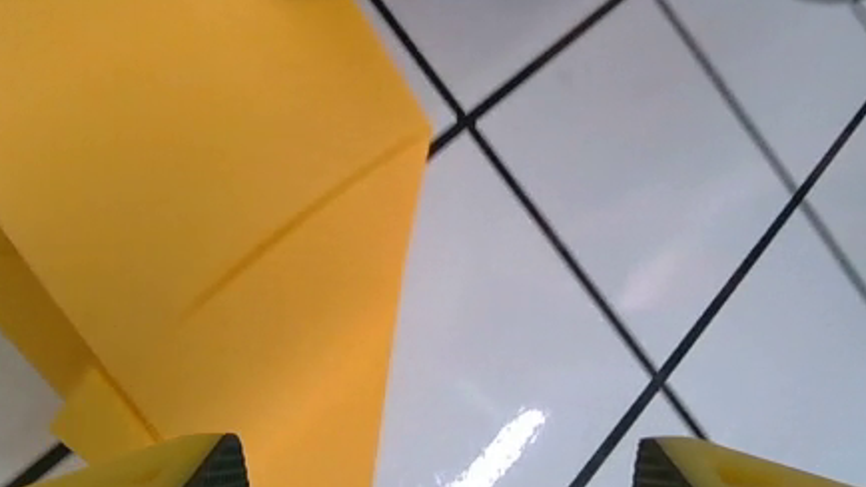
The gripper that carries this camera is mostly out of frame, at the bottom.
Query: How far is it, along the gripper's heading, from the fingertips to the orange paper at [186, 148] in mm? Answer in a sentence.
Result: The gripper's remaining advance to be level with the orange paper is 91 mm.
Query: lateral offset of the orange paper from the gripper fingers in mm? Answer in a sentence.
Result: The horizontal offset in the image from the tool tip to the orange paper is 56 mm to the left.
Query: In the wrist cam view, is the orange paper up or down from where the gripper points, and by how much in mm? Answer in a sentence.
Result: In the eye-in-hand camera, the up/down gap between the gripper's aim and the orange paper is 2 mm up.
